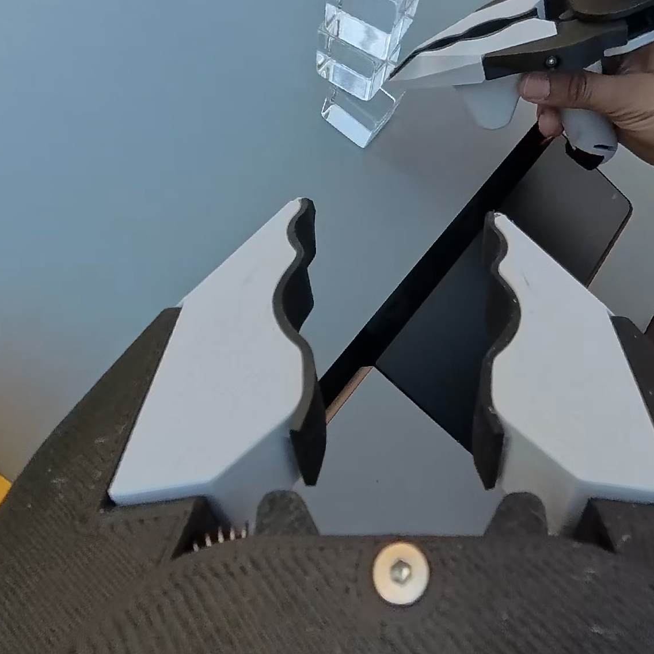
Question: Pixel (396, 452) is it farther from camera than pixel (626, 598)?
Answer: yep

Question: In this picture, how far from the camera is pixel (512, 200)? I need it in cm. No need to be exact.
Answer: 33

Question: Find out if pixel (609, 122) is farther than 20 cm from the camera
Answer: yep

Question: Please report the distance between the lens and pixel (227, 144). I need it in cm. No need to be exact.
Answer: 30

Question: How far is pixel (506, 247) from me, looking through this camera? I need it in cm. No need to be exact.
Answer: 11

Question: how about pixel (651, 248), is it farther than 20 cm from the camera
Answer: yep

